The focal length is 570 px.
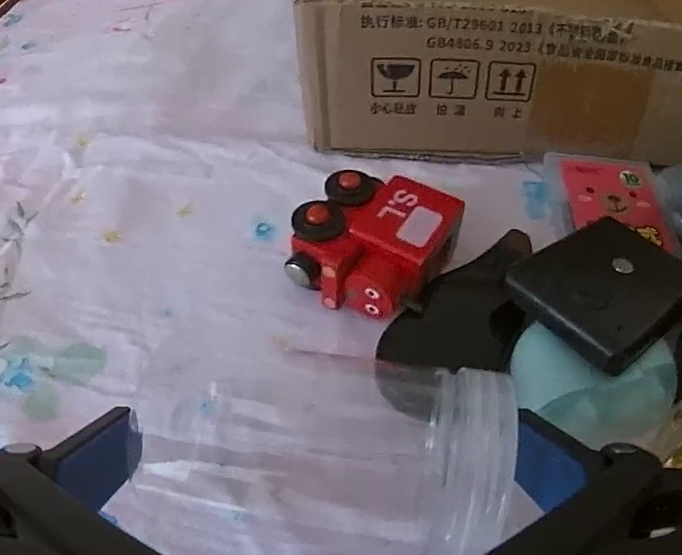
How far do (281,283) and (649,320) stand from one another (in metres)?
0.130

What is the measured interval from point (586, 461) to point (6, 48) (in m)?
0.453

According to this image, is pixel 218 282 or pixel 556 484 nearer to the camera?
pixel 556 484

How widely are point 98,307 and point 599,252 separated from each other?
18.4 centimetres

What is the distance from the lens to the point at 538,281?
0.171 m

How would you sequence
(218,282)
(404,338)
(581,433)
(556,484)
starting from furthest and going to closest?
(218,282), (404,338), (581,433), (556,484)

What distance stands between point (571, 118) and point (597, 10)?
0.192 m

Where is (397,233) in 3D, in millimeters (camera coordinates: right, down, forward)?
(19, -15, 186)

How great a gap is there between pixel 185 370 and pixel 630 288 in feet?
0.496

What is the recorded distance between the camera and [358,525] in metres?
0.152

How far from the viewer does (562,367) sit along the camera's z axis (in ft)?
0.521

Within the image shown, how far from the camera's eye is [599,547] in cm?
6.8

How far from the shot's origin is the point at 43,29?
0.369m

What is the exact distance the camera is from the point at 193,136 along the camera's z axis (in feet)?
0.861

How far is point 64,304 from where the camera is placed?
20.1cm

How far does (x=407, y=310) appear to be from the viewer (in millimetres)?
187

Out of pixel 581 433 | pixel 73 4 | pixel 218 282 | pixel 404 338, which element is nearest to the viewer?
pixel 581 433

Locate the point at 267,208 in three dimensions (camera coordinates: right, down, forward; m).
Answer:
(-0.031, -0.029, 0.234)

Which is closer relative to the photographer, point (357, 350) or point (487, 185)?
point (357, 350)

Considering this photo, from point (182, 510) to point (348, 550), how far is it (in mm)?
51

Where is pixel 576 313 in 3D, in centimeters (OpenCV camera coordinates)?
(7.1, 1.1, 16.0)

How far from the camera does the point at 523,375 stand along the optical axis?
165 mm
